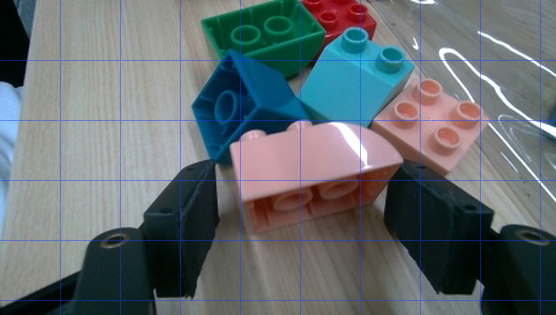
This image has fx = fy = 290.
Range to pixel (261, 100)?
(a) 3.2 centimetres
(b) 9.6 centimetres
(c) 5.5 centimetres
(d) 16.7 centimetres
(b)
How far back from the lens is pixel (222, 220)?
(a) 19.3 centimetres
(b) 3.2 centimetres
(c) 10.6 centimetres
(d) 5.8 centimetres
(c)
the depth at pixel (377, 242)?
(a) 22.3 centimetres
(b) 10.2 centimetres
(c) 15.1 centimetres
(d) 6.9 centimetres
(b)
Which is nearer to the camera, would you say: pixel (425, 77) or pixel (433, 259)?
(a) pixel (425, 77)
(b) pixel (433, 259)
(b)
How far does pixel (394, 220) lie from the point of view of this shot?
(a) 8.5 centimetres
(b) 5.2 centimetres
(a)
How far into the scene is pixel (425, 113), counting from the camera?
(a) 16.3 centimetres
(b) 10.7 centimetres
(b)
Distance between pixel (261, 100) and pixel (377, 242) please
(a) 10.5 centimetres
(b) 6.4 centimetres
(b)
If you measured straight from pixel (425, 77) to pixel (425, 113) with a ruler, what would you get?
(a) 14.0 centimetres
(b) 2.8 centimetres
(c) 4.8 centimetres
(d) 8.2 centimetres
(c)
